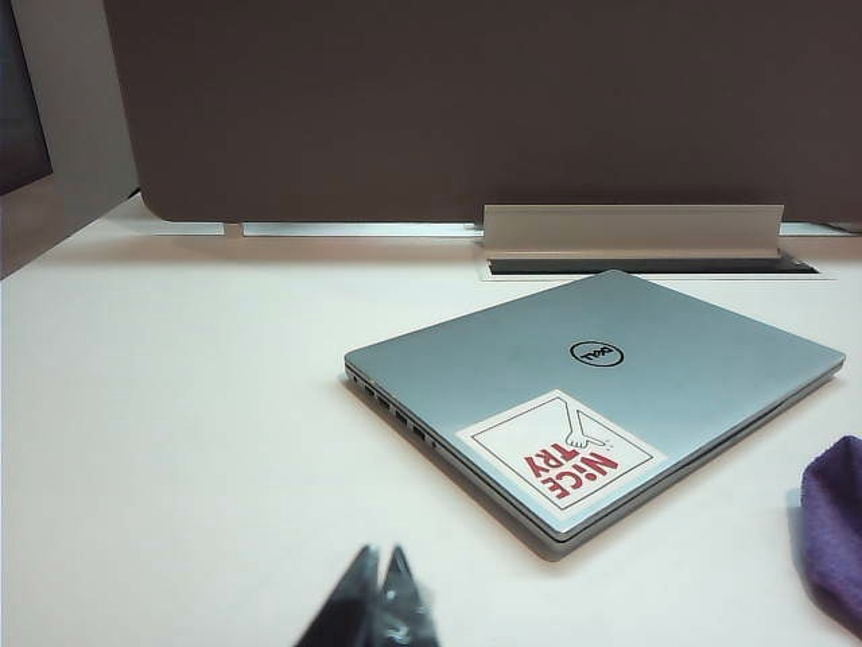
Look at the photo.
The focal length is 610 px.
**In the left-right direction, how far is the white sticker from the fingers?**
7.8cm to the right or so.

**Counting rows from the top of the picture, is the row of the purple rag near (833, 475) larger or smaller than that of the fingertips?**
The row number is smaller for the purple rag near (833, 475).

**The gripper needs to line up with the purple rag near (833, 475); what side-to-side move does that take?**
Looks like 22.4cm to the right.

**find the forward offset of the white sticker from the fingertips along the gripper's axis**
Around 21.4cm to go.

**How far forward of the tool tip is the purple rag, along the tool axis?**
Around 19.5cm forward.

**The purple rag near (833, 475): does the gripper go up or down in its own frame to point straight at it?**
It's down in the gripper's frame.

